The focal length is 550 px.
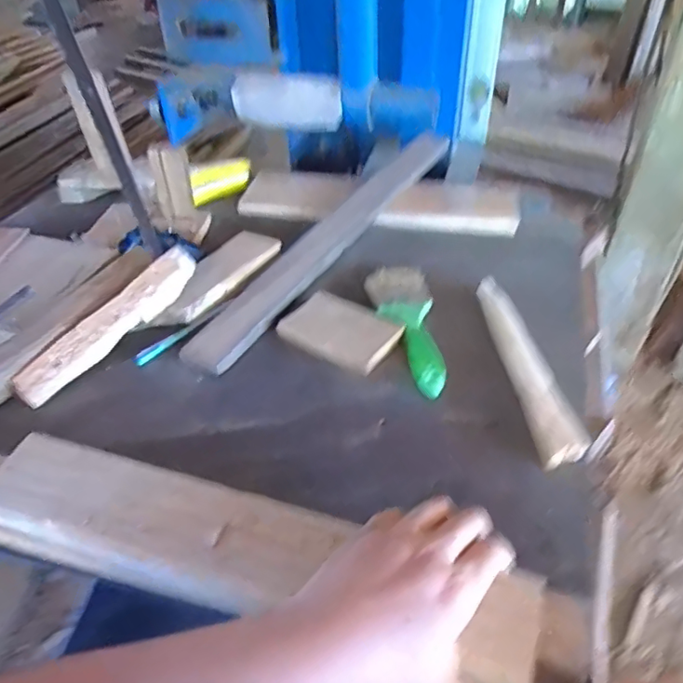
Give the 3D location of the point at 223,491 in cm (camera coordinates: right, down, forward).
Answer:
(-8.5, 11.0, 39.5)

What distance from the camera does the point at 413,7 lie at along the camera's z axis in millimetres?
781

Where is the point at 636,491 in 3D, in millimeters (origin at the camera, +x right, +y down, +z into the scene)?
(699, 357, 1244)

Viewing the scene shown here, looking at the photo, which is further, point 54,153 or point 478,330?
point 54,153

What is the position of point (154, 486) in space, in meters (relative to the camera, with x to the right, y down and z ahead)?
(-0.137, 0.107, 0.404)

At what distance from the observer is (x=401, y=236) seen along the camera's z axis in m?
0.74

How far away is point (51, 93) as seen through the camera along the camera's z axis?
5.467 feet

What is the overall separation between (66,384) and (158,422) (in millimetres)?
107

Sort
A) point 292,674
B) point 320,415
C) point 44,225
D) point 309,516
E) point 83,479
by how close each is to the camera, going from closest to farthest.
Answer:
point 292,674, point 309,516, point 83,479, point 320,415, point 44,225

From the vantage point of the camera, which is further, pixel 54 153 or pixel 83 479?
pixel 54 153

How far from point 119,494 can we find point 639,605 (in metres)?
1.11

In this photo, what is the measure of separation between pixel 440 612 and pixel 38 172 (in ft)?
5.65

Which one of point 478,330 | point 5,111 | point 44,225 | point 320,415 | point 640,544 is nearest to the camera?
point 320,415

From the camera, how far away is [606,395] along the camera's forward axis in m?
1.33

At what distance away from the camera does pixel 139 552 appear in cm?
36.5

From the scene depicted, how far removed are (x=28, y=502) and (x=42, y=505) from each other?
0.01 m

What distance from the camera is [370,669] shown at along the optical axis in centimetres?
28.2

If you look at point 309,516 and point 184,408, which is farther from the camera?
point 184,408

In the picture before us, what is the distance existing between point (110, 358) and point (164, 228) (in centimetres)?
22.2

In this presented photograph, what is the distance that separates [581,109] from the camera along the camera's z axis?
8.290 feet

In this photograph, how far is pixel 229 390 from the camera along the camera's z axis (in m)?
0.55

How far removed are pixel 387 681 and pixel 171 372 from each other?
0.38 metres

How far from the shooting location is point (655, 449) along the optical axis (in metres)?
1.32
